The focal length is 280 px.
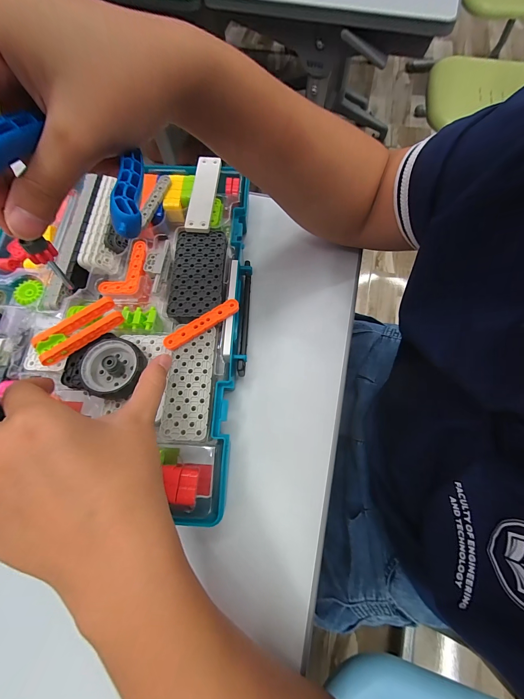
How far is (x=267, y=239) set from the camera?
0.337 metres

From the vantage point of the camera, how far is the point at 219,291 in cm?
26.7

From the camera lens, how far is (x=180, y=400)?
9.05 inches

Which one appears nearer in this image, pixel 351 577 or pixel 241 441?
pixel 241 441

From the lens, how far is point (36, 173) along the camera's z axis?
0.132m

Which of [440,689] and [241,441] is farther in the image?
[440,689]

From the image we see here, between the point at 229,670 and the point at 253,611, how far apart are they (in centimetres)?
9.1

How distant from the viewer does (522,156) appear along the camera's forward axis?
15.6cm

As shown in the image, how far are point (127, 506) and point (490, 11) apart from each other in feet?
5.399

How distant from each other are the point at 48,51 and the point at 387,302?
1042mm

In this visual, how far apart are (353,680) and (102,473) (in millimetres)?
541

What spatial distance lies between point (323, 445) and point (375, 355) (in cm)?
21.9

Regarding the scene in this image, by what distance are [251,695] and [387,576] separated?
0.911 feet

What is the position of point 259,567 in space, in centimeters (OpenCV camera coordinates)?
(-0.2, 17.9, 22.7)

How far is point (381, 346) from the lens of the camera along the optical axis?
43.3cm

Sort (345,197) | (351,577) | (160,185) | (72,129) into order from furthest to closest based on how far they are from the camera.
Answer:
(351,577) > (160,185) > (345,197) > (72,129)

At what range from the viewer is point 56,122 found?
0.121 m

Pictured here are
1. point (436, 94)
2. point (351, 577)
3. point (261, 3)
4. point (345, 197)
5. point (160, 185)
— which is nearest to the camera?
point (345, 197)

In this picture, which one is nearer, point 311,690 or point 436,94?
point 311,690

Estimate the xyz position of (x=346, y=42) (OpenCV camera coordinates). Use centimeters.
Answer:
(16.8, -60.9, 54.8)

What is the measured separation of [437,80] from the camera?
82.3 centimetres

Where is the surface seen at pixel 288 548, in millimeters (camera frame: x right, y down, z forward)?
(22, 170, 235)

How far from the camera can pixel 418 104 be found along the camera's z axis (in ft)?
3.896
